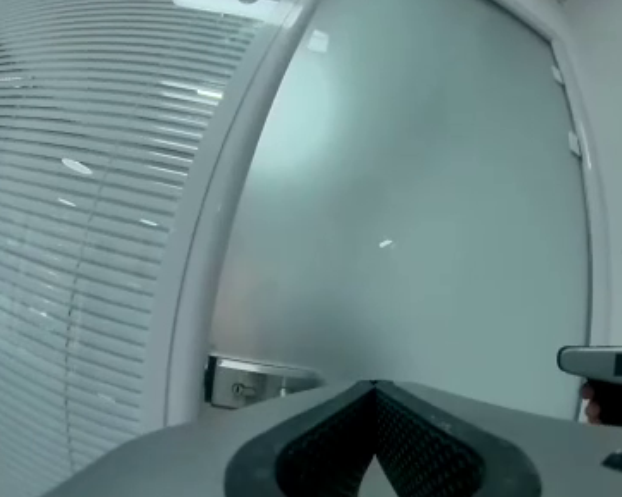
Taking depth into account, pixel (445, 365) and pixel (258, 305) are 34.1 cm apart.
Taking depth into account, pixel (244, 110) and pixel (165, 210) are 17.8 cm apart.
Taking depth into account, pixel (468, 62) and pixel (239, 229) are 68.1 cm apart.
